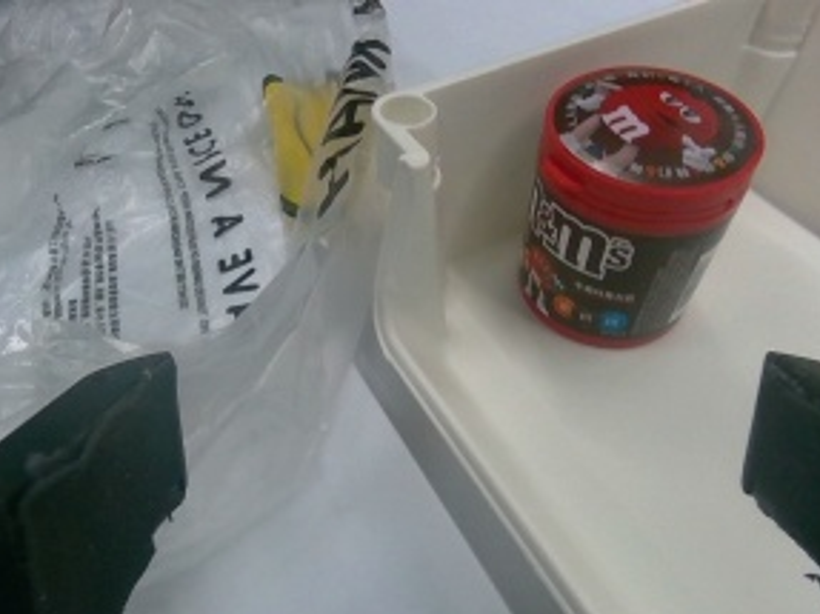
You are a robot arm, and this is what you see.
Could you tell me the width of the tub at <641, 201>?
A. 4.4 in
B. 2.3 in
B. 2.3 in
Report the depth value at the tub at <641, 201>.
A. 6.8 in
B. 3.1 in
A. 6.8 in
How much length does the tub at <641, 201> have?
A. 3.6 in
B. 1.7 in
A. 3.6 in
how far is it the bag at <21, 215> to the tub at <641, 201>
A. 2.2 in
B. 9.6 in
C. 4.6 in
B. 9.6 in
